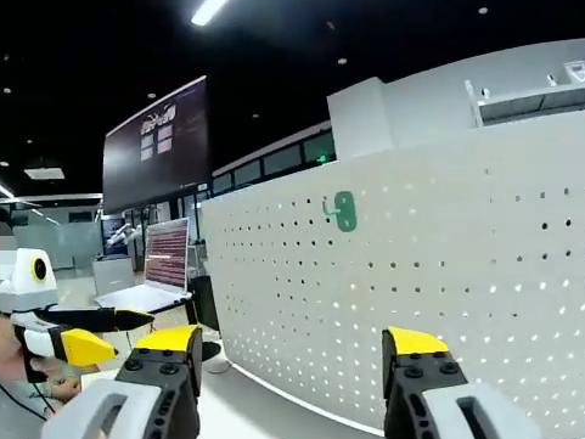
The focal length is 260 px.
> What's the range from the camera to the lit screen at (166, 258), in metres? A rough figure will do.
0.82 metres
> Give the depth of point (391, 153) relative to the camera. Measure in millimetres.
236 millimetres
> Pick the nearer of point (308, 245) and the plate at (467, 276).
the plate at (467, 276)
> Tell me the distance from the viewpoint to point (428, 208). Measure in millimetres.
214 millimetres
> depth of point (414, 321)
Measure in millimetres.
228 millimetres
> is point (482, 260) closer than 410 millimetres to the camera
yes
